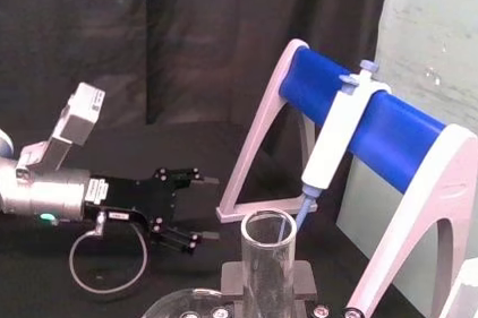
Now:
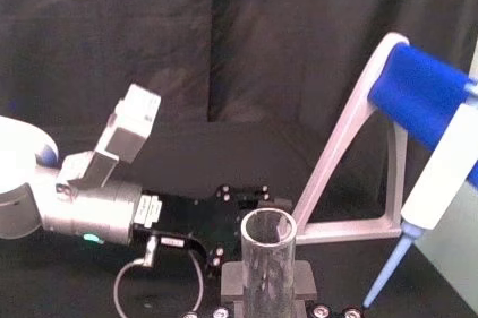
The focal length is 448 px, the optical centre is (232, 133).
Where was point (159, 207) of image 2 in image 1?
[106, 188]
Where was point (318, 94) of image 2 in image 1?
[246, 95]
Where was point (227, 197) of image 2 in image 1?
[163, 177]
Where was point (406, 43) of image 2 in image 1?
[306, 46]
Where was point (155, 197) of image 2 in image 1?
[102, 180]
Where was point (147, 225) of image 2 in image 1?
[97, 202]
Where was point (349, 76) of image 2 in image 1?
hidden
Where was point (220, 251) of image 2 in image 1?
[159, 220]
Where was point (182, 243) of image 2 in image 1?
[127, 216]
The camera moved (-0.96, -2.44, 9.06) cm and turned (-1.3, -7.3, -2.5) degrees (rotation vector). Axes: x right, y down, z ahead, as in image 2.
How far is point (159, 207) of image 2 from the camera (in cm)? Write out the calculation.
In image 1: (106, 188)
Lens distortion: small
Without the rotation = (106, 188) rotated by (1.3, 7.3, 2.5) degrees = (164, 172)
Disparity in y = 172 - 207 = -35 px
Pixels from centre = 172 - 133 = 39 px
Depth = (focal length * move down - pixels from centre * move ahead) / disparity = (448 * (-2.44) - 39 * 9.06) / (-35) = (-1093.12 - 353.34) / (-35) = -1446.46 / (-35) = 41.3 cm
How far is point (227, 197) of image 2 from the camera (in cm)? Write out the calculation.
In image 1: (163, 177)
Lens distortion: small
Without the rotation = (163, 177) rotated by (1.3, 7.3, 2.5) degrees = (219, 165)
Disparity in y = 165 - 197 = -32 px
Pixels from centre = 165 - 133 = 32 px
Depth = (focal length * move down - pixels from centre * move ahead) / disparity = (448 * (-2.44) - 32 * 9.06) / (-32) = (-1093.12 - 289.92) / (-32) = -1383.04 / (-32) = 43.2 cm
